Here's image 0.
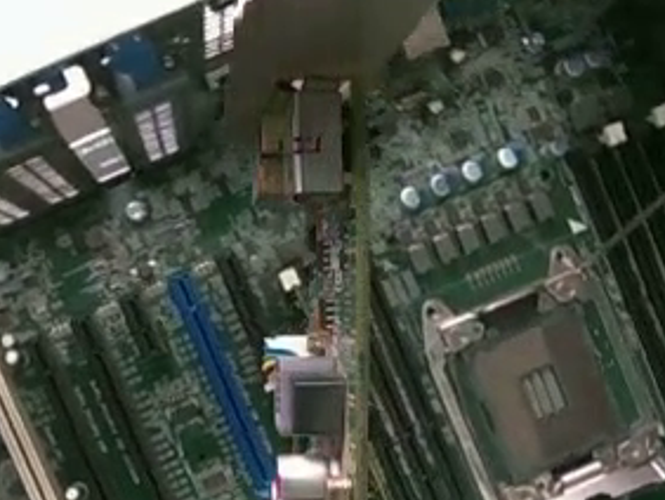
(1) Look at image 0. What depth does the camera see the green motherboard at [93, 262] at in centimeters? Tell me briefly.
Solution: About 36 centimetres.
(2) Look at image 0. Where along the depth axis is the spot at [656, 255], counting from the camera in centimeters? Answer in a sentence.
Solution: The camera is 39 centimetres from the spot at [656, 255].
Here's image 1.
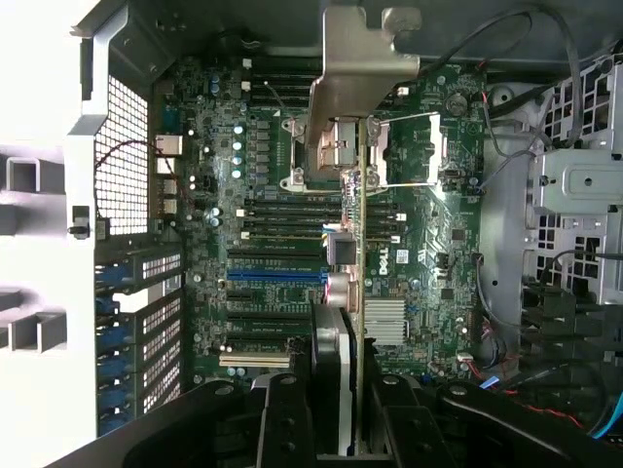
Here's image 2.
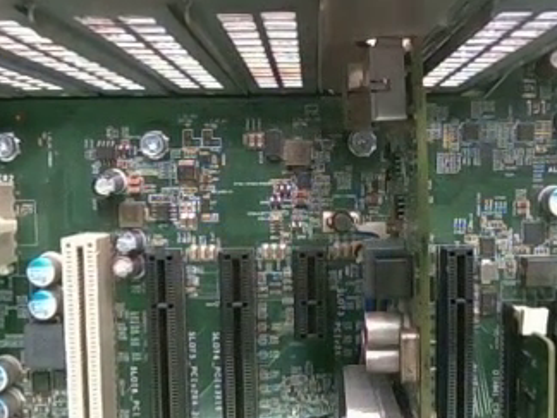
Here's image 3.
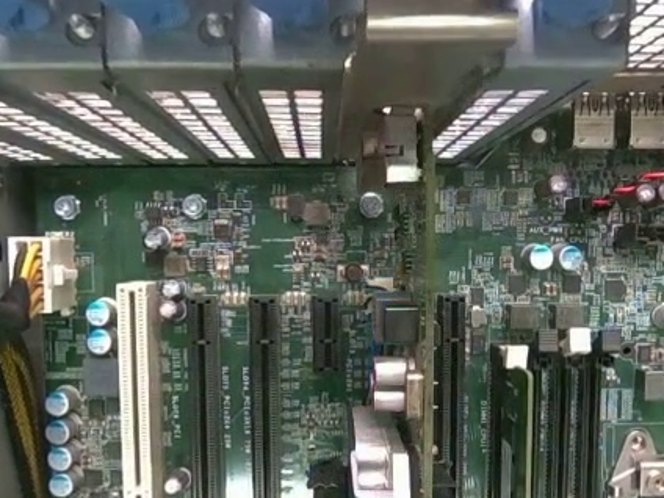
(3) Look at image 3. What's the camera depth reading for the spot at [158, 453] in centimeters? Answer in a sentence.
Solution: It's about 20 centimetres away.
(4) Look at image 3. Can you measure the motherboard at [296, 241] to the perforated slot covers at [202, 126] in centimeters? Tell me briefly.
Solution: ~7 centimetres
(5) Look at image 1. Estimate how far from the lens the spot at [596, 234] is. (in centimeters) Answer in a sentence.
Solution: I'd estimate 31 centimetres.
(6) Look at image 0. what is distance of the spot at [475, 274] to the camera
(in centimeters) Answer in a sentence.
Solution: I'd say 38 centimetres.
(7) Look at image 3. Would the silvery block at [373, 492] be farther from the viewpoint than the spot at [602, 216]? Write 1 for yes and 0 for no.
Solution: 0
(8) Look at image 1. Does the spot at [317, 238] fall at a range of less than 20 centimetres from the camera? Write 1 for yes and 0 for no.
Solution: 0
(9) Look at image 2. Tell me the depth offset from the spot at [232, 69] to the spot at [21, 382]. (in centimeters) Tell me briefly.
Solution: 5 centimetres behind.
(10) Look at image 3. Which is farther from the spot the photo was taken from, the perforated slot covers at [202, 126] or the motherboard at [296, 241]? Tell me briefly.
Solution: Farther: the motherboard
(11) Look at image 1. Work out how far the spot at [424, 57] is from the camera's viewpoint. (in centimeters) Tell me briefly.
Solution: Looks like 35 centimetres.
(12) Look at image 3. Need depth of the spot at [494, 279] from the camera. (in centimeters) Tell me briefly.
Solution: Approximately 21 centimetres.
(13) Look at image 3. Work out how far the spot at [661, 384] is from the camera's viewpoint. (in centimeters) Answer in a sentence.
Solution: I'd say 20 centimetres.
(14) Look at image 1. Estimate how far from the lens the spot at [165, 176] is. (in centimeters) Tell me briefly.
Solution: 35 centimetres, roughly.
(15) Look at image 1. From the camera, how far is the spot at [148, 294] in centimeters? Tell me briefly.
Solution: Estimated at 29 centimetres.
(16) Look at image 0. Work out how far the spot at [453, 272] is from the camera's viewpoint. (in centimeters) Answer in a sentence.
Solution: That's 38 centimetres.
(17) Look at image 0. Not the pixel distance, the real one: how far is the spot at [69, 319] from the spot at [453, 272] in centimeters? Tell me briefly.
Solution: Estimated: 15 centimetres.
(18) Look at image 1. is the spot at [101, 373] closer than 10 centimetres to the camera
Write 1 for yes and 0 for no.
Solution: 0
